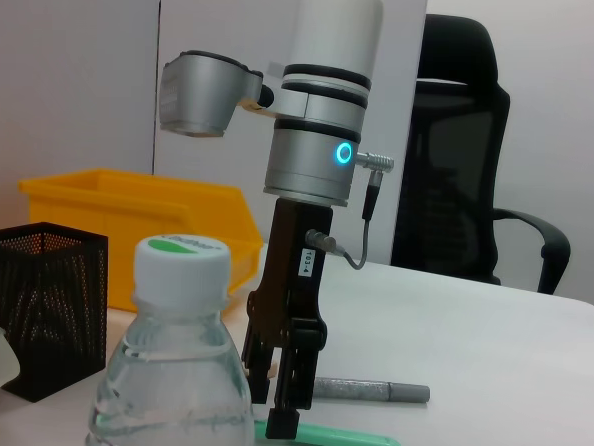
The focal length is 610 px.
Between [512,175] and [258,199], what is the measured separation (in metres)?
1.749

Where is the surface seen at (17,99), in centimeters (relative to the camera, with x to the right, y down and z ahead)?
(-29.9, -13.2, 65.2)

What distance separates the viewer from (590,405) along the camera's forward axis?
1.673ft

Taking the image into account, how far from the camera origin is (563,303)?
77.2cm

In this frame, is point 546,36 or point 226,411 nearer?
point 226,411

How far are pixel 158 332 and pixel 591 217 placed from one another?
2.521 meters

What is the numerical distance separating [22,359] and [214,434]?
273 mm

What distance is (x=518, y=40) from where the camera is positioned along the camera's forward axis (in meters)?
2.330

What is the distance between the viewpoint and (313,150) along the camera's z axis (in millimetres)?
367

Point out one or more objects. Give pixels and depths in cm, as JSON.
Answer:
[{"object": "black office chair", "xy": [458, 150], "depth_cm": 188.2}, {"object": "bottle", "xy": [175, 390], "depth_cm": 19.8}, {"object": "pen holder", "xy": [40, 291], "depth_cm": 41.3}]

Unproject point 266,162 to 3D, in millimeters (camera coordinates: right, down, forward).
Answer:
(-47, -94, 942)

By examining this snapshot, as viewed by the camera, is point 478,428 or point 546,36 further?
point 546,36

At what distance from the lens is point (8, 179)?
25.76 inches

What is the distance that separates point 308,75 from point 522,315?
47.7 centimetres

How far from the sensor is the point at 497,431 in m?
0.451

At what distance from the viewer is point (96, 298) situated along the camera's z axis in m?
0.462

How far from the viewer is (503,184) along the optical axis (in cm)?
245.9
